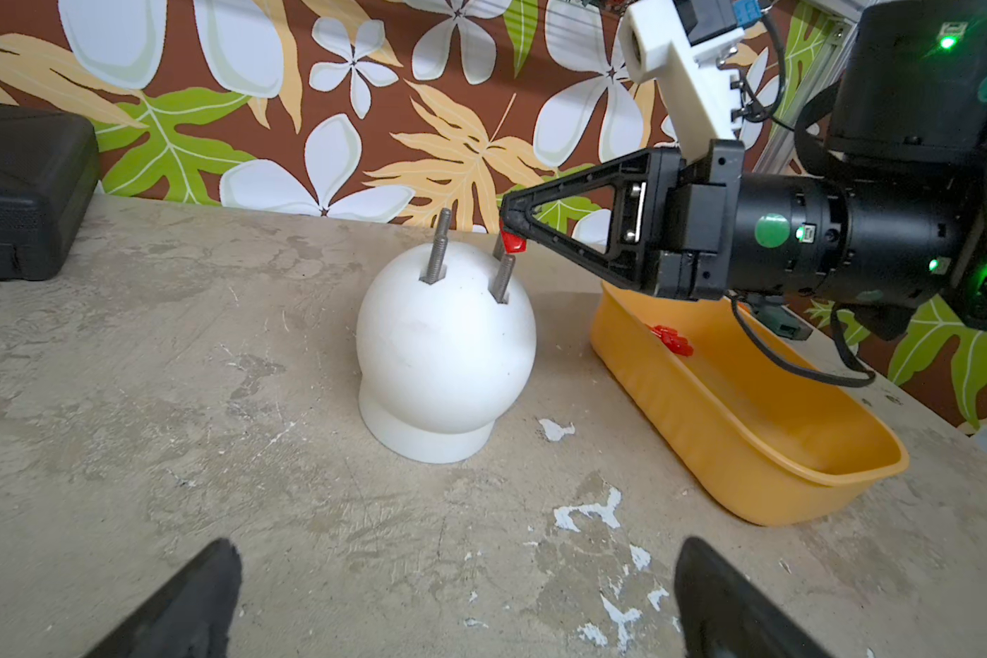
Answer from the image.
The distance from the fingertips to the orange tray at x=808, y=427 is 18 inches.
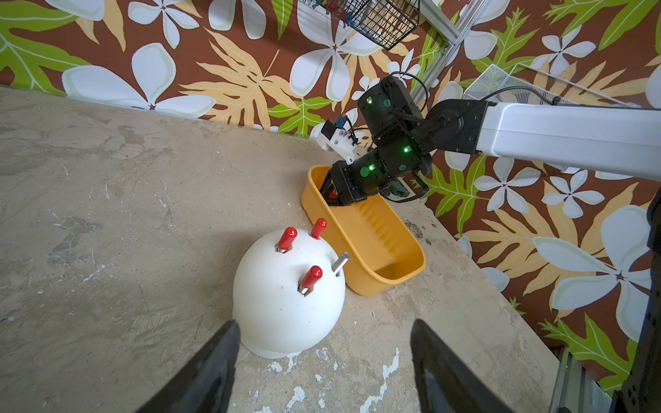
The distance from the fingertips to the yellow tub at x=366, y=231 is 16 inches.
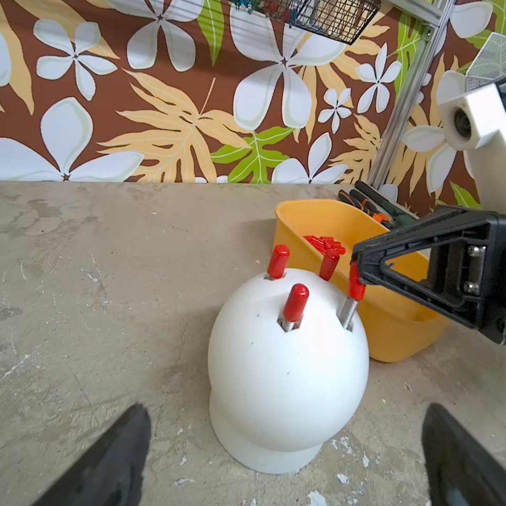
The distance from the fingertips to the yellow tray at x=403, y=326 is 10 inches.
